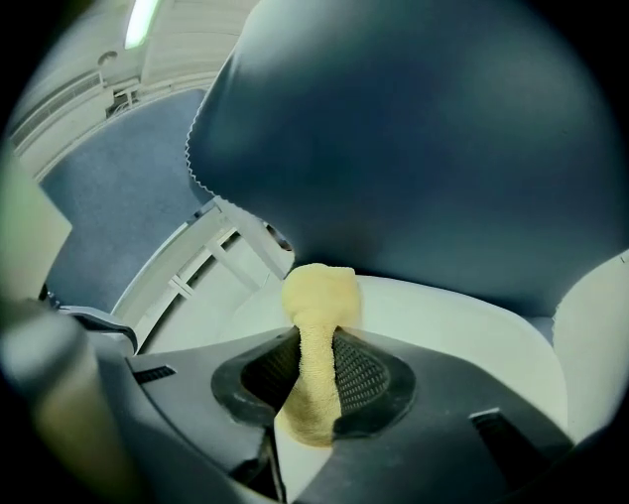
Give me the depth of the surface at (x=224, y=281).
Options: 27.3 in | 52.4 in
52.4 in
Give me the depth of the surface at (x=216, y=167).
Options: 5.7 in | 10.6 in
5.7 in
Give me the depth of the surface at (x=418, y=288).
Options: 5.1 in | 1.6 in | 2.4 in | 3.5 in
5.1 in
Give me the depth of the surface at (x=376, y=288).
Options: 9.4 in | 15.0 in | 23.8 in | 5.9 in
5.9 in
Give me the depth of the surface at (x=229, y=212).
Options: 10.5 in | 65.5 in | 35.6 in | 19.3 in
10.5 in
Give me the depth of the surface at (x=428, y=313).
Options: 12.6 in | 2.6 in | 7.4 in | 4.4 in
4.4 in
